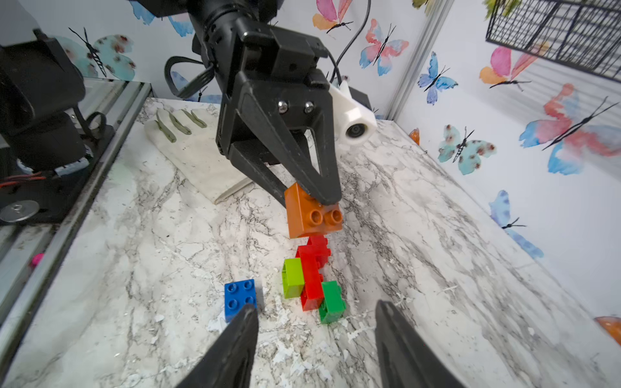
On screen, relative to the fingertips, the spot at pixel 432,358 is lower.
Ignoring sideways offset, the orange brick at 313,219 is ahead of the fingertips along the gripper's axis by 2 in.
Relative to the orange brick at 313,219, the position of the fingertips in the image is lower.
